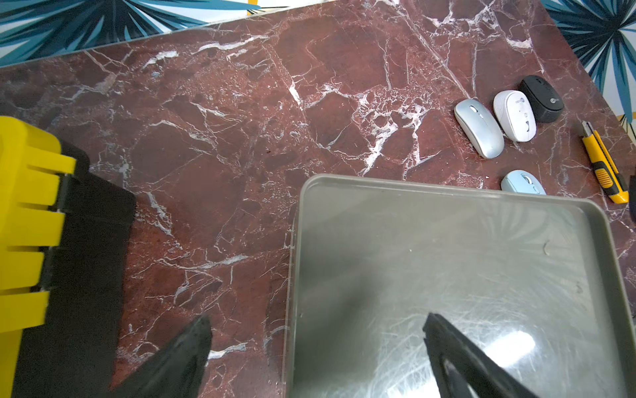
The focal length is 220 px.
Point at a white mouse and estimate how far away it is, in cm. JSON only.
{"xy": [511, 105], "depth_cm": 40.7}
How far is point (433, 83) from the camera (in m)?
0.429
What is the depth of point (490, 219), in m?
0.148
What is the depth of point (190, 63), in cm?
36.5
